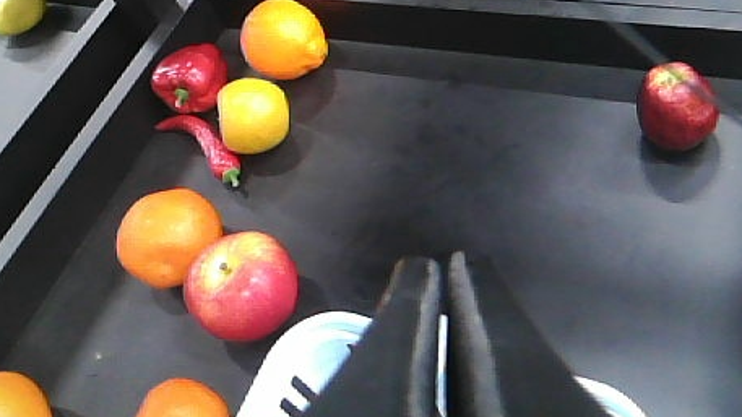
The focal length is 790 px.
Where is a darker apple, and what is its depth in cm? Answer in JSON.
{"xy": [676, 106], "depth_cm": 71.3}
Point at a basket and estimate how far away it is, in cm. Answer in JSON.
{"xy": [307, 378], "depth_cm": 59.5}
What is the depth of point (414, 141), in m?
0.855
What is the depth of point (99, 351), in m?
0.778
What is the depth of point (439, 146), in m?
0.843
